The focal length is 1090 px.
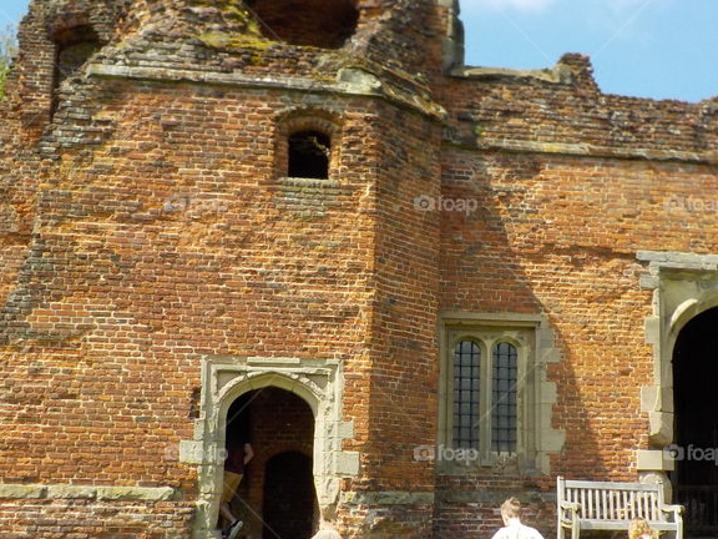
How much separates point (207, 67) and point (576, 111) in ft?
17.9

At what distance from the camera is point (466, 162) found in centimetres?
1545

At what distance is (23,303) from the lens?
1319cm

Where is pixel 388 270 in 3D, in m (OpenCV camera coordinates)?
(0.37, 0.01, 13.81)

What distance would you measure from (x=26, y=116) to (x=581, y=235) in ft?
28.6

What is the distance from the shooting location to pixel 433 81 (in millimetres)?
15595

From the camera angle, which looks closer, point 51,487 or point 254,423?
point 51,487

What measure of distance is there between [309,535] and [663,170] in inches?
296

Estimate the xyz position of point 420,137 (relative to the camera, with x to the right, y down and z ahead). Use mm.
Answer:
(835, -1776, 14659)

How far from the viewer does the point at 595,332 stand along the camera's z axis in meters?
15.1

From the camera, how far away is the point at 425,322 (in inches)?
560

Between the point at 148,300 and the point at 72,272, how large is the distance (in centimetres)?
96

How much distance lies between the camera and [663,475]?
14.9 metres

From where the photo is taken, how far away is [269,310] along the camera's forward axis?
1342cm

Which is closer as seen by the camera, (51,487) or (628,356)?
(51,487)

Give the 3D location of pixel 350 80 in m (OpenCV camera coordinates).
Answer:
(-0.10, -2.43, 14.02)

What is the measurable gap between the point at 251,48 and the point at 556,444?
22.0 feet

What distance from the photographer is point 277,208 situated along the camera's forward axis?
1371 cm

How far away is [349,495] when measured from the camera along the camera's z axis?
13.1 meters

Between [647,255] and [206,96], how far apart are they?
6.56 metres
